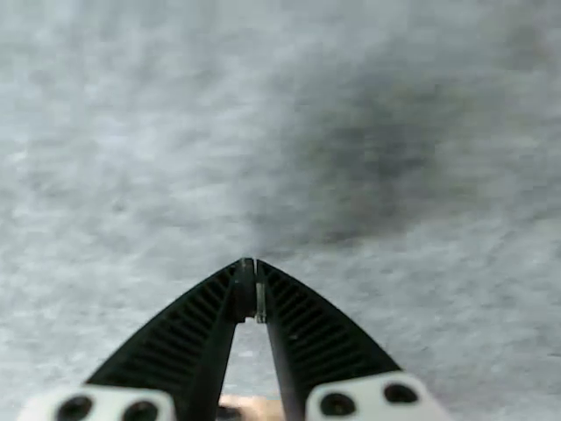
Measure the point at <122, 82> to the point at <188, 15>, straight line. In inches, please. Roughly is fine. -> 1 inch
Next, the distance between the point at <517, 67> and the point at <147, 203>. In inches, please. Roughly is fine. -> 4 inches
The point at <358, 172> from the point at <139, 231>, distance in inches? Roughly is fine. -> 3 inches
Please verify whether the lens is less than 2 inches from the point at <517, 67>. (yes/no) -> No
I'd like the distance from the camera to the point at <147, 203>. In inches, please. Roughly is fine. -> 5 inches
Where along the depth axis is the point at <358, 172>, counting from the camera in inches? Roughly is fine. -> 5 inches
